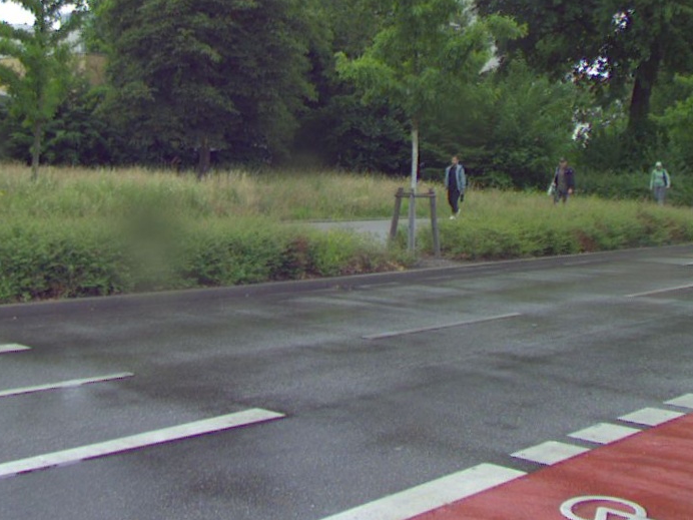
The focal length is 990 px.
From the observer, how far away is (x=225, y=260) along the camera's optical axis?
1275 cm

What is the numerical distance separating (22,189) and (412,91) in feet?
27.1

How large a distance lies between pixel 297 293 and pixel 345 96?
82.0 ft

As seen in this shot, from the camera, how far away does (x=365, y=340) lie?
9.46 meters

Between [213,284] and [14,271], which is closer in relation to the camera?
[14,271]

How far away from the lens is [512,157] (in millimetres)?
38531

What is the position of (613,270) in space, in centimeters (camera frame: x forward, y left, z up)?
(1811, -440, -13)

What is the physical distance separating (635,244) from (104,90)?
18902mm

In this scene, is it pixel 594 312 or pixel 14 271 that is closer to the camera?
pixel 14 271

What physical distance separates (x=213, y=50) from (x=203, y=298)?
15.9 metres

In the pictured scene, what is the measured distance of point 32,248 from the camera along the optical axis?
10633 mm

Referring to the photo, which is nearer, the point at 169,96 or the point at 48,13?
the point at 48,13

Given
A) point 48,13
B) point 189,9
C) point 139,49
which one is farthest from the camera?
point 139,49

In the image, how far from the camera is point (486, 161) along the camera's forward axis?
3900cm

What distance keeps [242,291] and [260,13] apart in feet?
58.2

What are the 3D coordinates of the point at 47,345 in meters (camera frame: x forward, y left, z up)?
(11.01, 3.39, -0.95)

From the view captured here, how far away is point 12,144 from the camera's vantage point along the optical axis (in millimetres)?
32858

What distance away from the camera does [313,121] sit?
38.9 metres

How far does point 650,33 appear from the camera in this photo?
41.8 metres

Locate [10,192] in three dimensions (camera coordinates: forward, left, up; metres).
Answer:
(19.29, 6.77, 1.28)

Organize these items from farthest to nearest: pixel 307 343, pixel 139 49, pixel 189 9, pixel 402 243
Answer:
1. pixel 139 49
2. pixel 189 9
3. pixel 402 243
4. pixel 307 343

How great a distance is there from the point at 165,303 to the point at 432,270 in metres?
5.79

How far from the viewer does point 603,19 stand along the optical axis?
42.7 m
